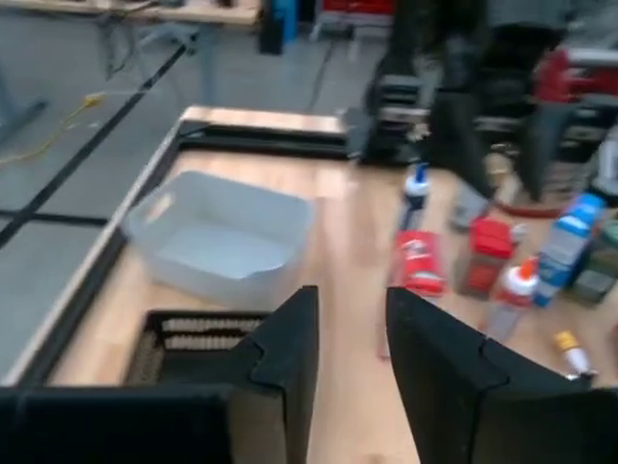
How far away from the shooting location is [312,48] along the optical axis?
3.989 meters

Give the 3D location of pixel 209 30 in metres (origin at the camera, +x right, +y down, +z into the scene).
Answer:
(-0.521, -1.054, 2.188)

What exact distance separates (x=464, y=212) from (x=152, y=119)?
101.18 inches

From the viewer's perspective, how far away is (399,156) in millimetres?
740

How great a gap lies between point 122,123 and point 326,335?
2.623 metres

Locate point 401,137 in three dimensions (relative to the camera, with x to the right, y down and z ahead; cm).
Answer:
(16.0, -16.4, 72.2)

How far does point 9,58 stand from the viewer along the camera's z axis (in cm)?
329.8

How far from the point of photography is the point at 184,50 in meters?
3.683

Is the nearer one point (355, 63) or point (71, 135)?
point (71, 135)

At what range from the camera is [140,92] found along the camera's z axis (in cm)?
303.6

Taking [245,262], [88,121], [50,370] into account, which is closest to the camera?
[50,370]

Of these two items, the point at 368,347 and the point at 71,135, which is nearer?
the point at 368,347

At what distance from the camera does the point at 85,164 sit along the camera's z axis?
2263 millimetres

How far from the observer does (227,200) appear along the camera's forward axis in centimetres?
56.4

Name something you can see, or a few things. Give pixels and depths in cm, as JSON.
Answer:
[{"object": "small red box", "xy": [419, 262], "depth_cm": 37.6}]

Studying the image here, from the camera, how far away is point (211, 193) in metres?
0.567

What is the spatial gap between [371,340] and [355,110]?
55.8 centimetres

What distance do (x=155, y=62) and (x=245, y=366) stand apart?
3.854 meters
